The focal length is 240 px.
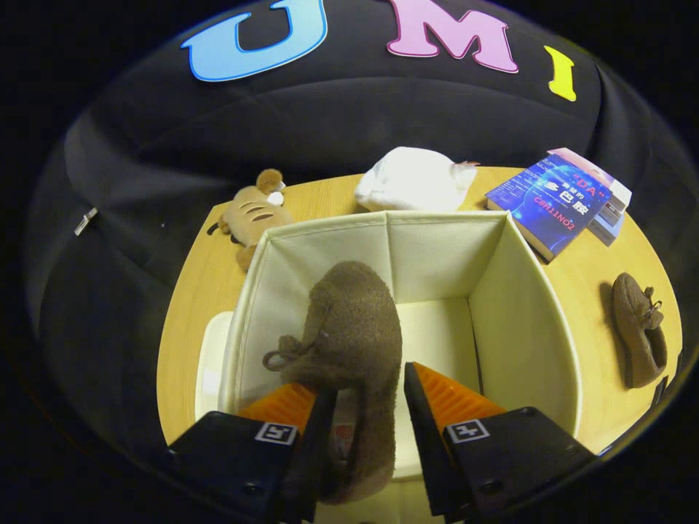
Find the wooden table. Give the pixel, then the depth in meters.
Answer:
(189, 291), 0.389 meters

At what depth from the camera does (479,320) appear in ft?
0.76

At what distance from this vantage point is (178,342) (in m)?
0.32

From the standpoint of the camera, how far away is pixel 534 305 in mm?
123

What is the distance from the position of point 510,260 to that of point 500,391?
14.3 cm

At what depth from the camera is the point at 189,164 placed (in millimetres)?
471

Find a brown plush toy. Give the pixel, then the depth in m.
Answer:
[255, 215], 0.386 m

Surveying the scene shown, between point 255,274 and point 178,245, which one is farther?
point 178,245

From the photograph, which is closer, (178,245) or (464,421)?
(464,421)

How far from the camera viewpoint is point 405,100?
40.1 cm

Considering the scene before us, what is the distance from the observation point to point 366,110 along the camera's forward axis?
1.383 ft

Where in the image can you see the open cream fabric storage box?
(527, 328)

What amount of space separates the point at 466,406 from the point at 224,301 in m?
0.38

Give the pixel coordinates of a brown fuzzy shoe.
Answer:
(352, 341)

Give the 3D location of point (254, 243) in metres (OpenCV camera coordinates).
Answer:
(-0.154, -0.035, 0.366)

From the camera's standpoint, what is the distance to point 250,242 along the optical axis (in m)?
0.37

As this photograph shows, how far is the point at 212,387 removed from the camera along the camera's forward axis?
0.26 meters

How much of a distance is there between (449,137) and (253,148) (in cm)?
47.5

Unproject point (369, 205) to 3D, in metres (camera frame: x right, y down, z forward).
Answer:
(0.028, -0.094, 0.338)

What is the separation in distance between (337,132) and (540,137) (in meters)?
0.61

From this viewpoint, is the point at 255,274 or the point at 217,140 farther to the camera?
the point at 217,140
